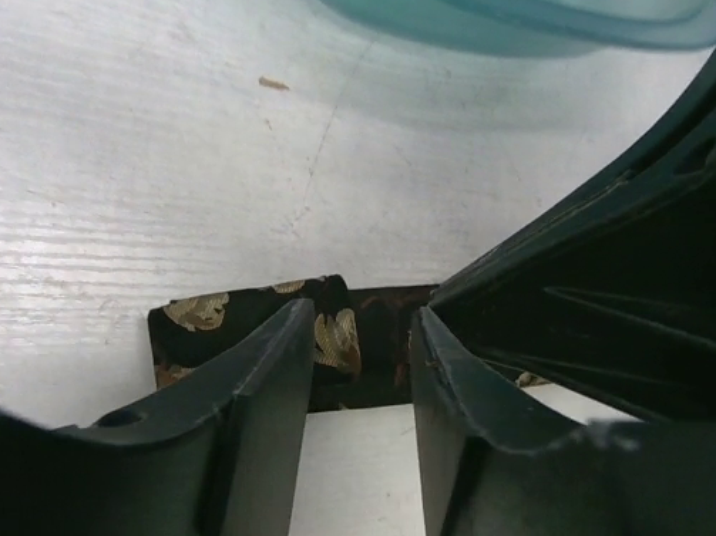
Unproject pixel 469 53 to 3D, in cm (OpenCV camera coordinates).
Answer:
(5.6, -10.8, 27.6)

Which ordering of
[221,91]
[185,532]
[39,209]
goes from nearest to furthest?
[185,532]
[39,209]
[221,91]

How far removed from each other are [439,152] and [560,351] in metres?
0.14

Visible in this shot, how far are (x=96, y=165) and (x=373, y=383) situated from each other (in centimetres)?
12.7

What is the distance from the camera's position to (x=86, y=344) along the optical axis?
0.595ft

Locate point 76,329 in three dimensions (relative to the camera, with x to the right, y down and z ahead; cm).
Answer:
(-8.9, 1.9, 18.1)

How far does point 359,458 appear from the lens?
8.68 inches

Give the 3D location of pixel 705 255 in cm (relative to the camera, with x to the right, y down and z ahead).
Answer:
(7.2, -0.3, 11.2)

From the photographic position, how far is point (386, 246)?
23.8cm

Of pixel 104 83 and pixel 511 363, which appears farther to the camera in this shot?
pixel 104 83

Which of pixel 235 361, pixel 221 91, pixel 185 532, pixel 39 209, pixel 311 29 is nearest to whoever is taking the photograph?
pixel 185 532

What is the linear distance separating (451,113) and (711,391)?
177 mm

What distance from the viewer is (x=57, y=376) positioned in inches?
6.96

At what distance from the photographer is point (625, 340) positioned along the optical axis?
0.13 m

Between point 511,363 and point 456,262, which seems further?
point 456,262

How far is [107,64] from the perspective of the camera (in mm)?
194

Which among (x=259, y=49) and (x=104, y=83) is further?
(x=259, y=49)

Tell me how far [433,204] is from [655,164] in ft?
0.46

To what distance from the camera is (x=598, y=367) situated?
0.444 feet

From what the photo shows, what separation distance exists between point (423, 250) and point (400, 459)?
3.47 inches

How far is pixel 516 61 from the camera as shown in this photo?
0.29 metres

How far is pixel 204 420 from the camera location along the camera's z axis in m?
0.07

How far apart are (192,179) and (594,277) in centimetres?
14.1
